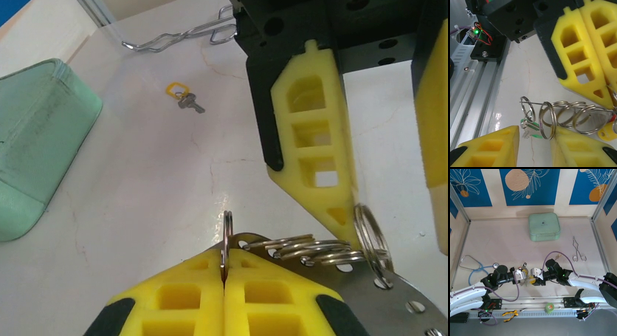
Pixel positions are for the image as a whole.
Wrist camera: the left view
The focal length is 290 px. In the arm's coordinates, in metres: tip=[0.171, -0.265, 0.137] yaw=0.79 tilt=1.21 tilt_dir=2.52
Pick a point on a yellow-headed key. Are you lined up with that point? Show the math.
Yellow-headed key: pixel (182, 93)
Spot straight below the gripper: (306, 335)
Error right in the image ~ -0.109 m
Error up in the image ~ 0.293 m
Image right, in the arm's axes = (cos(yaw), sin(yaw)) = (cos(0.79), sin(0.79)) = (0.704, 0.710)
Image up, in the arm's axes = (-sin(yaw), cos(yaw)) = (-0.710, 0.704)
Move = error right * image right + error up * image up = -0.109 * (0.704, 0.710) + 0.293 * (-0.710, 0.704) = (-0.285, 0.129) m
New position = tip + move = (0.171, -0.265) + (-0.285, 0.129) = (-0.114, -0.136) m
Length of the move = sqrt((-0.285)**2 + 0.129**2) = 0.313 m
Lined up (within 0.02 m)? 0.313 >= 0.02, so no
